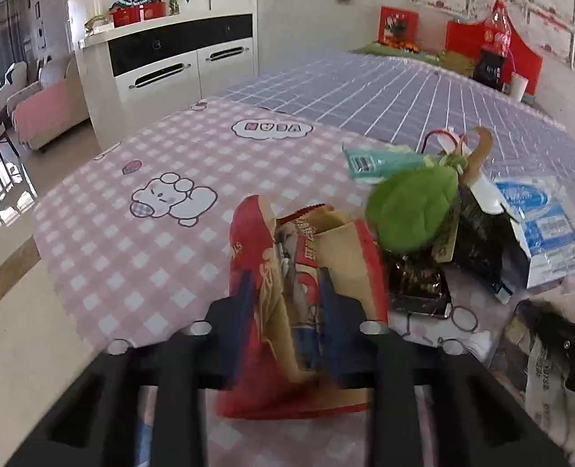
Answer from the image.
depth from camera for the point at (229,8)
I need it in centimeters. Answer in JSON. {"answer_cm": 103.9}
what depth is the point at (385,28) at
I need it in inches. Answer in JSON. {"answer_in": 34.9}
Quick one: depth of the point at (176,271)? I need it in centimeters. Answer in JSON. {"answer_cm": 17.3}
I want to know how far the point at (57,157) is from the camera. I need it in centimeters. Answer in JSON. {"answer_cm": 169.4}
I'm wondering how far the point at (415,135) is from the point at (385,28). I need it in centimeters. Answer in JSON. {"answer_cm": 95.9}
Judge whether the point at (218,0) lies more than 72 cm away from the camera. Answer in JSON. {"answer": true}
